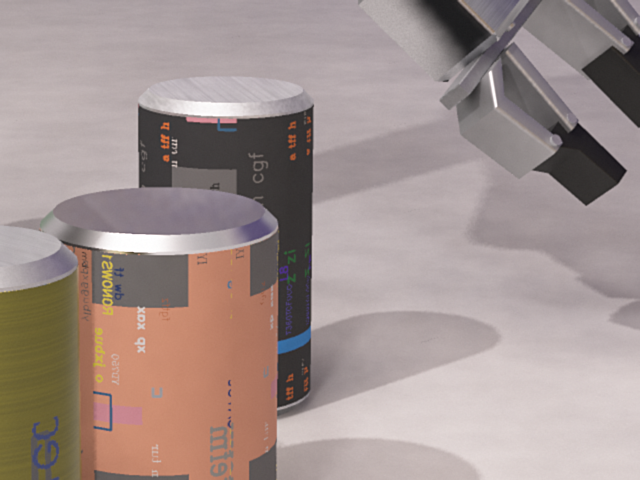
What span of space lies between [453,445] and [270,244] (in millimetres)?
164

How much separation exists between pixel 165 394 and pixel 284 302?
0.167 metres

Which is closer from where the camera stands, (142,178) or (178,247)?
(178,247)

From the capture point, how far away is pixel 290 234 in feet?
2.690

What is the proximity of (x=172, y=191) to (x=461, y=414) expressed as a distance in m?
0.185

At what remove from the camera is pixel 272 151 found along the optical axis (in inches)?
31.74

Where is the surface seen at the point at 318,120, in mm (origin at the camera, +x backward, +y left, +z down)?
(-1422, 1, -77)

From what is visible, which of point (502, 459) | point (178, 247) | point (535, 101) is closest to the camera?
point (178, 247)

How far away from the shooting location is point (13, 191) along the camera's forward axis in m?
1.209

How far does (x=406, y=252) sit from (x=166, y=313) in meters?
0.440

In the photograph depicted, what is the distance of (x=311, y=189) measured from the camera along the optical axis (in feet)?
2.731

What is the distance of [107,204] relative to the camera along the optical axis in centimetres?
69.3

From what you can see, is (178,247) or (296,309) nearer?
(178,247)

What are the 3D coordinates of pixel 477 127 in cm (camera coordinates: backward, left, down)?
(-86.3, -6.2, -4.4)

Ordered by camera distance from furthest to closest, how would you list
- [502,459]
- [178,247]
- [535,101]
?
[535,101] → [502,459] → [178,247]

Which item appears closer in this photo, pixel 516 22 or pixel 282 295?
pixel 282 295

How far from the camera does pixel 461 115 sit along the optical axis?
87.1 centimetres

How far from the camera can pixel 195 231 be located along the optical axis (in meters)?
0.660

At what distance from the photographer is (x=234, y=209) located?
0.688 meters

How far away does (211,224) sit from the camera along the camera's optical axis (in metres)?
0.668

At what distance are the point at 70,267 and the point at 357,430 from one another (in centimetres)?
30.3

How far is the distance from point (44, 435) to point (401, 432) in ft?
0.999

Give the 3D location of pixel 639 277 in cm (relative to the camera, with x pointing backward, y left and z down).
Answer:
(-104.6, -15.2, 1.8)
